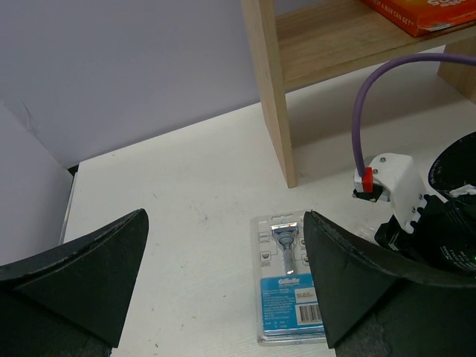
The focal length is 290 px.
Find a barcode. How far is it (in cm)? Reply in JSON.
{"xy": [308, 314], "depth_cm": 36.5}
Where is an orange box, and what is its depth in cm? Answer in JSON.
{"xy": [419, 16], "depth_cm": 34.4}
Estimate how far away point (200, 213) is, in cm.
53.2
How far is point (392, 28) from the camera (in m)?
0.382
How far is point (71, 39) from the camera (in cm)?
51.9
